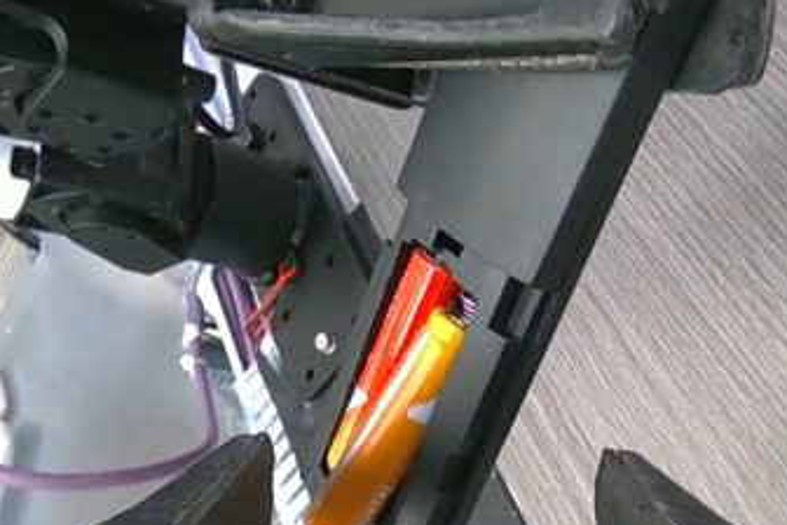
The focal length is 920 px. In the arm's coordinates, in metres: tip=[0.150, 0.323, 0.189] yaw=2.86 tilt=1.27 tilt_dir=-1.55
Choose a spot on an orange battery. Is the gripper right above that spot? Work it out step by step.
Orange battery: at (368, 474)
Spot straight below the gripper: (431, 461)
Gap right in the picture: about -0.005 m
Gap up in the picture: about -0.003 m
Picture right, in the arm's axes = (cos(yaw), sin(yaw)) = (cos(2.86), sin(2.86)) = (-0.961, 0.278)
Picture up, in the arm's axes = (-sin(yaw), cos(yaw)) = (-0.278, -0.961)
Move = gap right * picture right + gap up * picture up = -0.005 * (-0.961, 0.278) + (-0.003) * (-0.278, -0.961) = (0.006, 0.001) m
Target = tip + move = (0.150, 0.323) + (0.006, 0.001) = (0.156, 0.324) m
Distance to move = sqrt(0.006^2 + 0.001^2) = 0.006 m
Lined up (within 0.02 m)? 0.006 < 0.02, so yes
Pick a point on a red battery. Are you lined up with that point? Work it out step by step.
Red battery: at (427, 287)
Spot straight below the gripper: (431, 461)
Gap right in the picture: about 0.007 m
Gap up in the picture: about 0.026 m
Picture right, in the arm's axes = (cos(yaw), sin(yaw)) = (cos(2.86), sin(2.86)) = (-0.961, 0.278)
Picture up, in the arm's axes = (-sin(yaw), cos(yaw)) = (-0.278, -0.961)
Move = gap right * picture right + gap up * picture up = 0.007 * (-0.961, 0.278) + 0.026 * (-0.278, -0.961) = (-0.014, -0.023) m
Target = tip + move = (0.150, 0.323) + (-0.014, -0.023) = (0.136, 0.300) m
Distance to move = sqrt((-0.014)^2 + (-0.023)^2) = 0.027 m
Lined up (within 0.02 m)? 0.027 >= 0.02, so no
